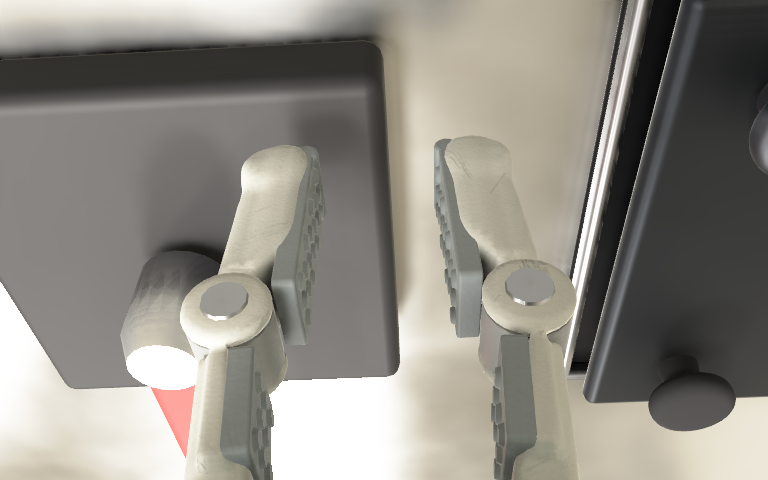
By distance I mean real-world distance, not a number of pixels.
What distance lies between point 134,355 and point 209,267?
0.085 feet

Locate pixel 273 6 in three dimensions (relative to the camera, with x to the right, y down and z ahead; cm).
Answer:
(-2.3, -4.9, 14.4)

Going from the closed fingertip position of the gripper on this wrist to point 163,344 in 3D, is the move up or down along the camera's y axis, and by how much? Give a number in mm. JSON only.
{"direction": "down", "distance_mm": 26}

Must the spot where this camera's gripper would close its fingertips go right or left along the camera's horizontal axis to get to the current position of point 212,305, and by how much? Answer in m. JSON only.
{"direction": "left", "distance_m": 0.023}

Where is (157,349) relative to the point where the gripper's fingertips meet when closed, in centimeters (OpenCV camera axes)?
(-4.6, 2.7, 2.3)

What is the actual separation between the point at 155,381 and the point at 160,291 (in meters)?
0.020

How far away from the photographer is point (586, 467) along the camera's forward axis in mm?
279

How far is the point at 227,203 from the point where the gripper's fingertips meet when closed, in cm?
4.8

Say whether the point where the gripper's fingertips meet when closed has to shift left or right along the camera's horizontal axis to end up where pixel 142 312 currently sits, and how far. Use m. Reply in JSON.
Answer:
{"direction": "left", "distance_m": 0.050}

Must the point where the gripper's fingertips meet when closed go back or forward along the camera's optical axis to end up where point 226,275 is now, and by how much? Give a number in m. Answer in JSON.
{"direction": "back", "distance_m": 0.020}

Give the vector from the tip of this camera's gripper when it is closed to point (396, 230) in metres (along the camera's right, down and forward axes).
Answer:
(0.004, 0.002, 0.068)

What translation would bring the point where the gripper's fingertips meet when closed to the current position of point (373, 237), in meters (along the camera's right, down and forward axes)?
(-0.002, 0.004, 0.042)

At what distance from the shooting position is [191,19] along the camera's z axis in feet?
0.477

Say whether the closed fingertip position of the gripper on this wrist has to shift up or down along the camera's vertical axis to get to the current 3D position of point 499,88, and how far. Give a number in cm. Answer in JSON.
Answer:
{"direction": "up", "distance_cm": 3.0}

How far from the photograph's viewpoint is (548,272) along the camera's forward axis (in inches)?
3.80

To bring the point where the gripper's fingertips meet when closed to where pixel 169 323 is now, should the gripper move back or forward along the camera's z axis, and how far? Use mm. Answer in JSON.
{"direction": "forward", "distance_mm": 25}

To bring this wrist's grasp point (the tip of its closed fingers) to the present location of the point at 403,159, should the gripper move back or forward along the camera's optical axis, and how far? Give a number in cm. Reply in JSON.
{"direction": "forward", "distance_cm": 5.1}

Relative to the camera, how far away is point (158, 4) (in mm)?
143

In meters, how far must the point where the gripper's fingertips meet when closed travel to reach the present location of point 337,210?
0.037
